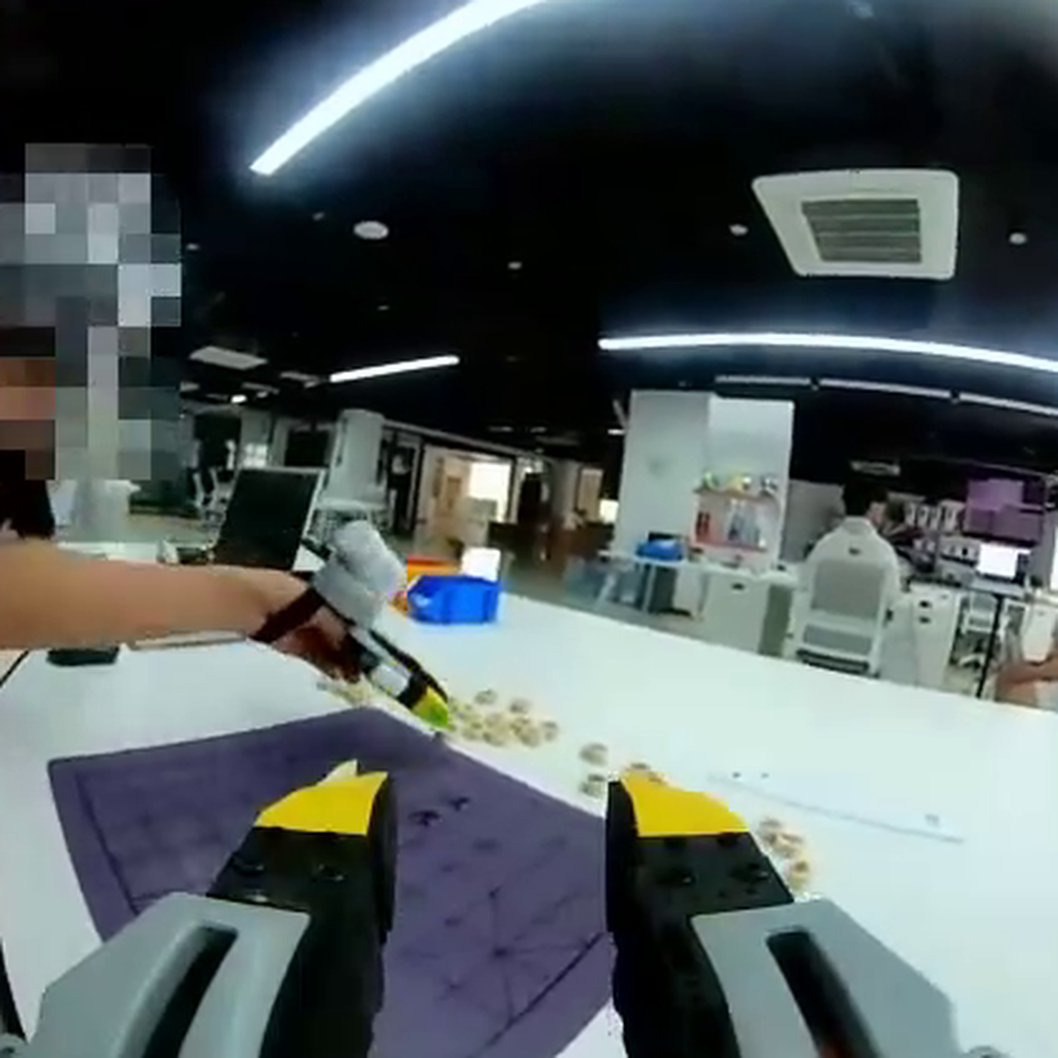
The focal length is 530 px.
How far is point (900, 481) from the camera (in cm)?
444.9
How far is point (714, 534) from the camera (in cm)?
384.4
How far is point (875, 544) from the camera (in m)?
2.18
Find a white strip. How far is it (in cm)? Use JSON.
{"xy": [865, 343], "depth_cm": 297.6}
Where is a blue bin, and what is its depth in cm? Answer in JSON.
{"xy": [441, 599], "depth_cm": 100.2}
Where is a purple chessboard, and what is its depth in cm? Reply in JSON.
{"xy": [496, 946], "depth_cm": 23.6}
